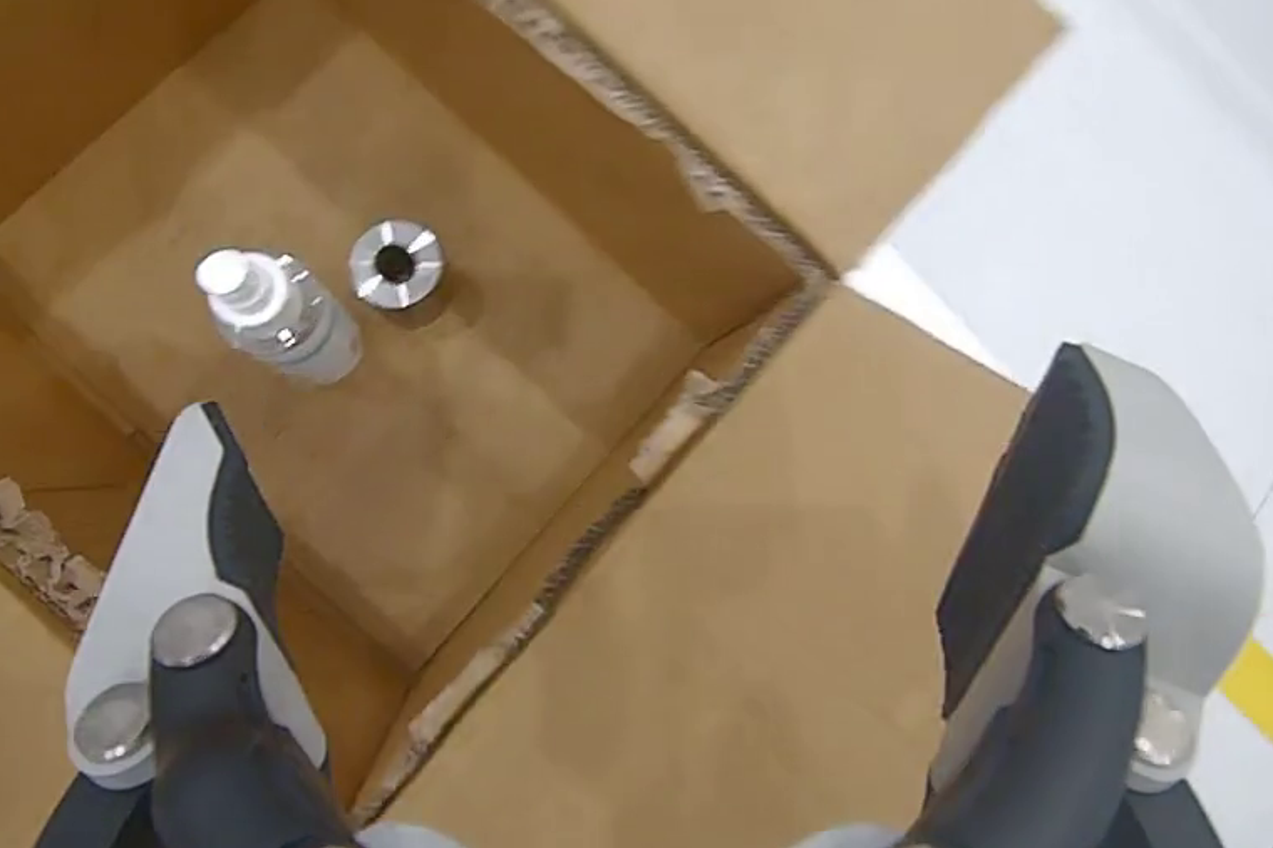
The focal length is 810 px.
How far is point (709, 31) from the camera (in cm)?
26.6
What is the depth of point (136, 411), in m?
0.366
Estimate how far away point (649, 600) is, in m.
0.239
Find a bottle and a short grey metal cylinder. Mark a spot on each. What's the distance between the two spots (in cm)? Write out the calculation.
Bottle: pixel (268, 305), depth ≈ 28.2 cm
Short grey metal cylinder: pixel (396, 263), depth ≈ 36.0 cm
Difference across the image ≈ 2.7 cm
Depth difference = 36.0 − 28.2 = 7.8 cm
Total distance = √(difference across the image² + depth difference²) = √(2.7² + 7.8²) = 8.3 cm
